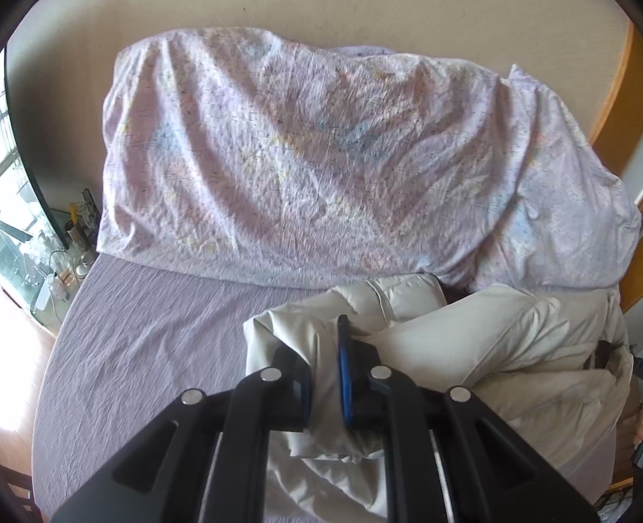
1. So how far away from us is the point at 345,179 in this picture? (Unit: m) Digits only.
0.247
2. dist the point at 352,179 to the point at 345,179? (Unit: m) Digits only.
0.008
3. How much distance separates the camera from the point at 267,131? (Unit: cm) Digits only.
22.4
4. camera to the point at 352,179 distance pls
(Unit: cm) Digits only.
24.8
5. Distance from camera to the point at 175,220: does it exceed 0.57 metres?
No
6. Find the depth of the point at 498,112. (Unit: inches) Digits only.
9.0
